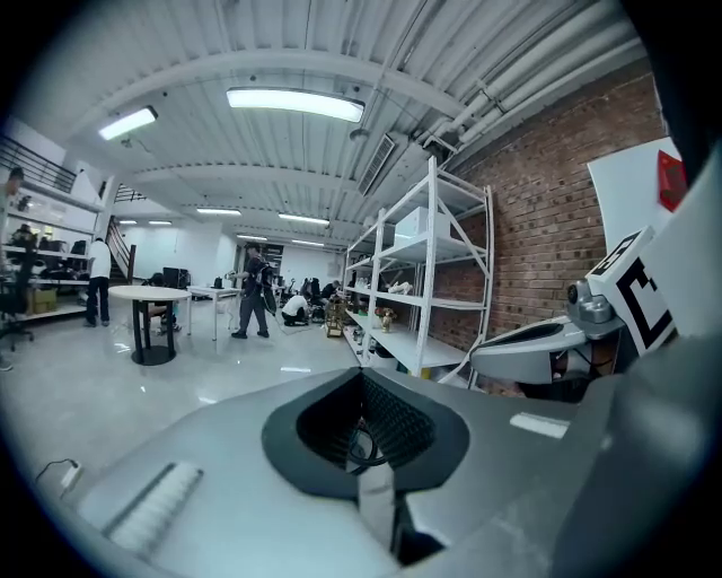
Q1. From where this photo was taken, how far away is the point at <376, 172>? Give it in m.
A1. 2.00 m

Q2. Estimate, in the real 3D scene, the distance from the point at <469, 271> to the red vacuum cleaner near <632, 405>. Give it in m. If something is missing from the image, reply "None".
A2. None

Q3. From this vantage point, how far off is the point at <212, 331>? Give it in m.
A3. 2.32 m

